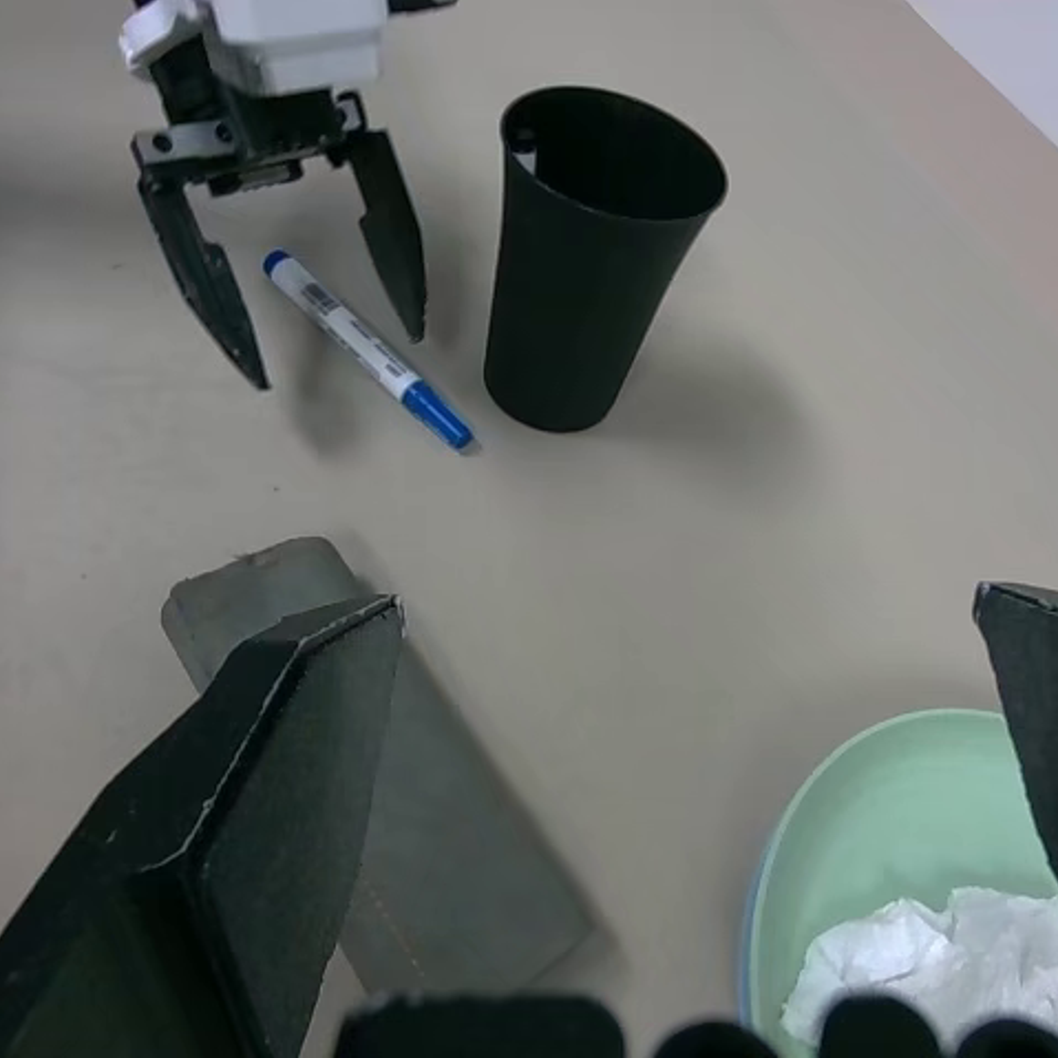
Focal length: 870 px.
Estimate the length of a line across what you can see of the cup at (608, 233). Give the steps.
True size ≈ 12.7 cm
Edges: (596, 426), (618, 93)
Apparent size = √((618 − 596)² + (426 − 93)²) = 334 px
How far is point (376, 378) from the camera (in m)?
0.346
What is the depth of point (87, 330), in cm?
33.1
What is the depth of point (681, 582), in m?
0.335
